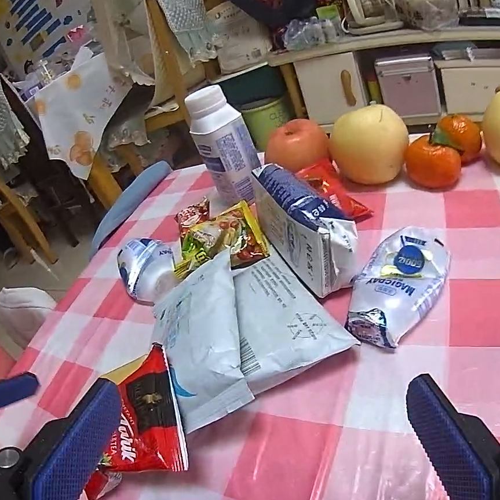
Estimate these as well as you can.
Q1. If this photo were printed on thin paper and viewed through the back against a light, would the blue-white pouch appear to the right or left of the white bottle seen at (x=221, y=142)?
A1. Left

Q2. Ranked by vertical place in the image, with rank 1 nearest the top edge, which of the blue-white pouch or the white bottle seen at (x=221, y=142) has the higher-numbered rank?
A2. The blue-white pouch

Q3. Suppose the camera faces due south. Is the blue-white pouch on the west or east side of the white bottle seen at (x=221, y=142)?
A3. West

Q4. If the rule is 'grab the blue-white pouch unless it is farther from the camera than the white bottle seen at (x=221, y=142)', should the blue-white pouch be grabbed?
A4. Yes

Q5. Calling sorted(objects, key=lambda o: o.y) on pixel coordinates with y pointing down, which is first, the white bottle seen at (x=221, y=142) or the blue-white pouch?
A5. The white bottle

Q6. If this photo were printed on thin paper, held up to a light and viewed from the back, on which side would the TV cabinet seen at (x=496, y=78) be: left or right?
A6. Left

